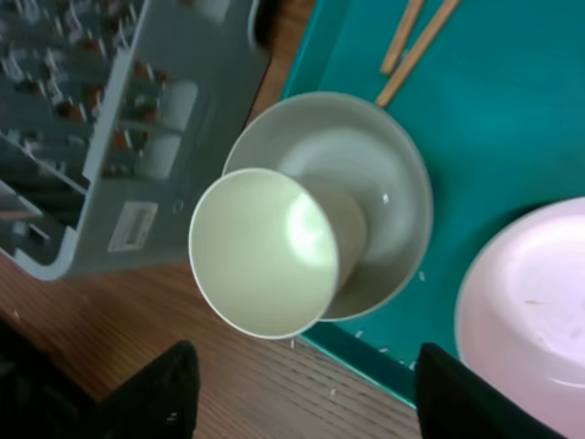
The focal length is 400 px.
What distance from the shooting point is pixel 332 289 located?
0.167 m

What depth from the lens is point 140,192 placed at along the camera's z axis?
9.17 inches

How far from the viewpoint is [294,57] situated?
26.2 cm

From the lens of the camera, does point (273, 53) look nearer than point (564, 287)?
No

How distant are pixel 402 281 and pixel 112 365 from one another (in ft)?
0.940

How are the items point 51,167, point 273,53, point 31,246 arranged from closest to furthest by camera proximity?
1. point 31,246
2. point 273,53
3. point 51,167

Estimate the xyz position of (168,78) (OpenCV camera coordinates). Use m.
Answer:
(-0.068, -0.077, 0.218)

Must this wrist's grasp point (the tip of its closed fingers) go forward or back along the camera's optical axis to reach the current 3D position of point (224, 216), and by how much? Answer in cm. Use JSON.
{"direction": "forward", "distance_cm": 10.2}

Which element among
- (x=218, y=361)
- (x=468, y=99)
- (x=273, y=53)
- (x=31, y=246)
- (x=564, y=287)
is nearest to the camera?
(x=564, y=287)

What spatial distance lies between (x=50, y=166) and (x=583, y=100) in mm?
385

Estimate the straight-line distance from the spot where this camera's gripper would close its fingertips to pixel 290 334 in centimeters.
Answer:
8.1

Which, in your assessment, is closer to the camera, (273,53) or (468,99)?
(468,99)

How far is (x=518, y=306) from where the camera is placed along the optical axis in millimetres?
207

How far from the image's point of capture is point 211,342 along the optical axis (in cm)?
30.9

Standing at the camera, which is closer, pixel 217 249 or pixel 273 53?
pixel 217 249

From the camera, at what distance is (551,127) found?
0.204 m

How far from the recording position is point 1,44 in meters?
0.350

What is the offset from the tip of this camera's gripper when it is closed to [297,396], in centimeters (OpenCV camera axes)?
(0.1, 9.2, 18.7)

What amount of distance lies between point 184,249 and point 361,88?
0.170m

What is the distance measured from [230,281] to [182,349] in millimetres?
110

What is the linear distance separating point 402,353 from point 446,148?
12.8cm

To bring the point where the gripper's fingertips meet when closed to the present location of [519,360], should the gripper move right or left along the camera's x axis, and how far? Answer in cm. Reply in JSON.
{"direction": "right", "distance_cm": 11.3}

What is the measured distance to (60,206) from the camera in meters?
0.295

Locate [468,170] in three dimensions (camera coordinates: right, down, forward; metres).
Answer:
(0.101, -0.028, 0.222)

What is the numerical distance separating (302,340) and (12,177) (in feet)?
0.834

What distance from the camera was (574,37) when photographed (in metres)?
0.196

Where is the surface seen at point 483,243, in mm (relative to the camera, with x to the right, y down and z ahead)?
(109, 14, 222)
